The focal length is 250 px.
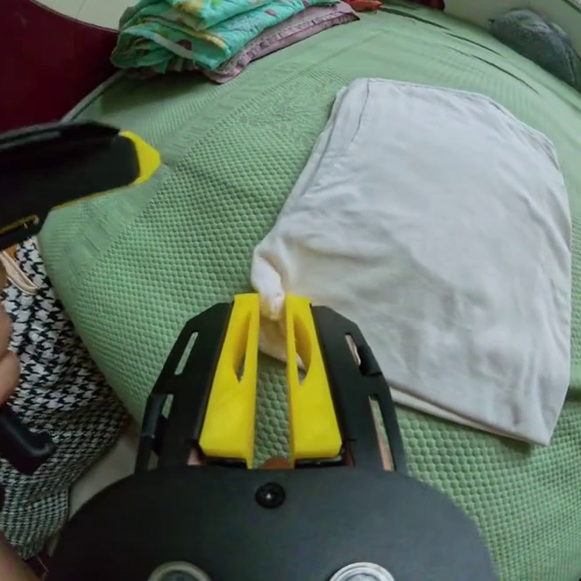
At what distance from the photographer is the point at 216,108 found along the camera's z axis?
0.878 ft

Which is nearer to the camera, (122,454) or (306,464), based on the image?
(306,464)

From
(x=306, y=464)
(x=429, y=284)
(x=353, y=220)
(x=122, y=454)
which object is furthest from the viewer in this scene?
(x=122, y=454)

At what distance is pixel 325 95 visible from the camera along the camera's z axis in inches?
9.62

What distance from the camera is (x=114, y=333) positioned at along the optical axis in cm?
18.5

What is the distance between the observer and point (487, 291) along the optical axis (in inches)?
5.44

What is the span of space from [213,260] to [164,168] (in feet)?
0.493

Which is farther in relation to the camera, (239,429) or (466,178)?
(466,178)

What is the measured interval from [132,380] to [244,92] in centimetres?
36.7

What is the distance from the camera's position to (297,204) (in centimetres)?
17.9

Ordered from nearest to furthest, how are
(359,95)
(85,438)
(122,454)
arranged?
(359,95), (85,438), (122,454)

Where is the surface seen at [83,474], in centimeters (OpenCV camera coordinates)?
(-66.2, 58.6, 47.8)

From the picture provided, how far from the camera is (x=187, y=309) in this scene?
17.6 centimetres

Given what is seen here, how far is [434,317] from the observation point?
142mm

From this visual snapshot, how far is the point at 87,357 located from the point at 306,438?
0.492 meters

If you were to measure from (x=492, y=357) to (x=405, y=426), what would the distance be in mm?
70

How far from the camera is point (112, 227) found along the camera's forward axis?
223 millimetres

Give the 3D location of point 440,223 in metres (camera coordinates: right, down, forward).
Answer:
(0.108, -0.049, 0.158)

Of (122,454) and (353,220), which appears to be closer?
(353,220)

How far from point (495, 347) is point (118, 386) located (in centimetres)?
30.1

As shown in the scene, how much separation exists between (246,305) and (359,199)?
120mm

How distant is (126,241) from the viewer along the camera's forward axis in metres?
0.213

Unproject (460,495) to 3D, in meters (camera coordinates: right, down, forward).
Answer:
(0.111, 0.126, 0.102)
